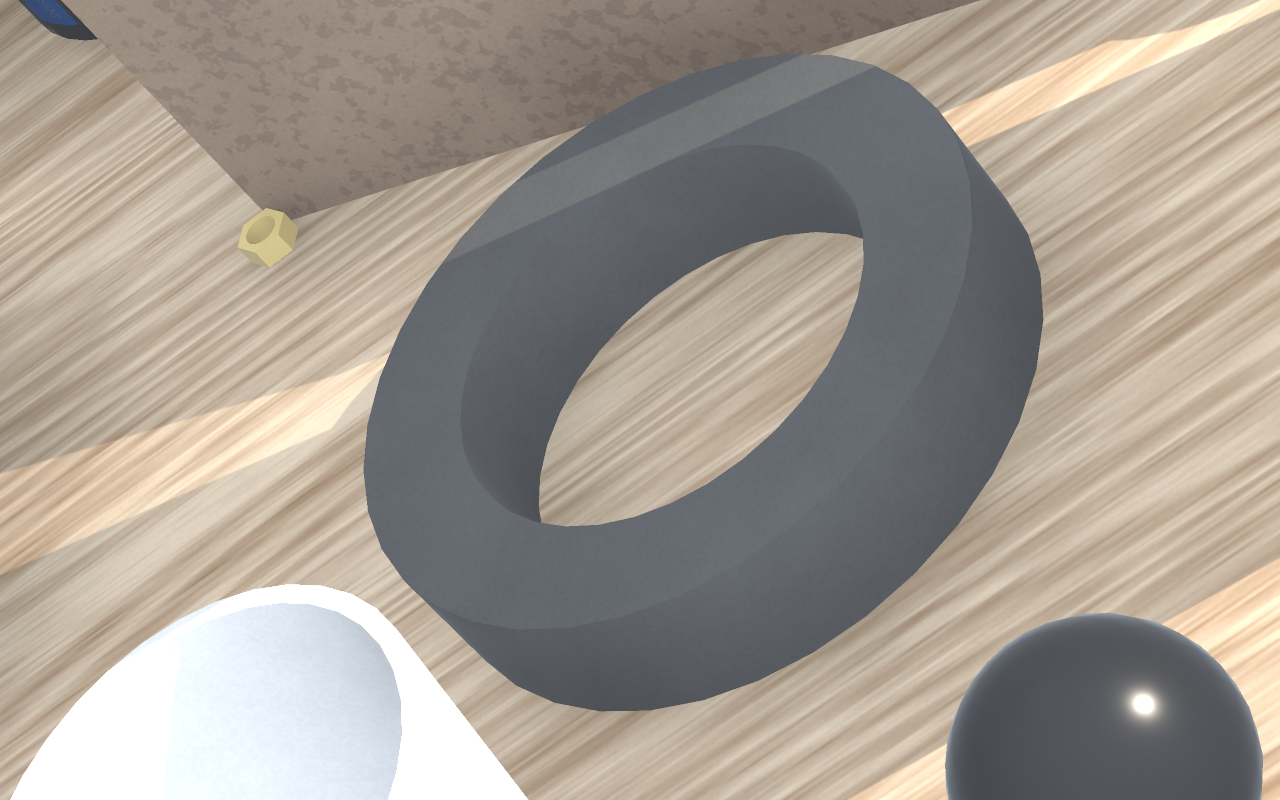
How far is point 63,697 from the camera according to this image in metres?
0.711

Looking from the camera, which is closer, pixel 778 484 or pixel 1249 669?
pixel 1249 669

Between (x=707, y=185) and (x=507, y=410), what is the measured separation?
0.051 meters

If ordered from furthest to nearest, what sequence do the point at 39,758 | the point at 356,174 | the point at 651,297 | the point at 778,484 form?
the point at 356,174 > the point at 651,297 > the point at 778,484 > the point at 39,758

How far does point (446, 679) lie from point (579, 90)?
12.1 cm

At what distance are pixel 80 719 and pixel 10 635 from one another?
0.187 m

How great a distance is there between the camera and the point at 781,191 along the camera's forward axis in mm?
669

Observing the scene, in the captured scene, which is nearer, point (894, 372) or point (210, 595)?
point (894, 372)

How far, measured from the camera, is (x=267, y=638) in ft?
1.792

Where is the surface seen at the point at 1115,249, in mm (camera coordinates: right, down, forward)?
(75, -24, 634)

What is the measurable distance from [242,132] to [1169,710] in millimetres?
277

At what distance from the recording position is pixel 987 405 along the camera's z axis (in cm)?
61.6

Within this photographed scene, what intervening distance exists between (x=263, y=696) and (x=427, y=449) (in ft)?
0.361

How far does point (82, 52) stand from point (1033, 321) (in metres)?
0.281

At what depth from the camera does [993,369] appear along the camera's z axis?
0.617 metres

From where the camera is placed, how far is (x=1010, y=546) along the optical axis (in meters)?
0.608

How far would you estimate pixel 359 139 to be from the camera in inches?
29.14

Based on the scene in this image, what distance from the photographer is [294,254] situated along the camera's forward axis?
754 millimetres

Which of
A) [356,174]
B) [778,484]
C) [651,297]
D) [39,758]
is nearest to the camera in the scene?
[39,758]

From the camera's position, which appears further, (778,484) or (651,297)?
(651,297)

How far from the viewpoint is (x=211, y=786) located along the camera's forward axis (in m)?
0.560

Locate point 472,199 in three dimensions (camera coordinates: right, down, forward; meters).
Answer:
(-0.031, -0.037, 0.734)

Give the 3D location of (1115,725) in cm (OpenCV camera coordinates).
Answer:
(6.2, 4.2, 52.2)
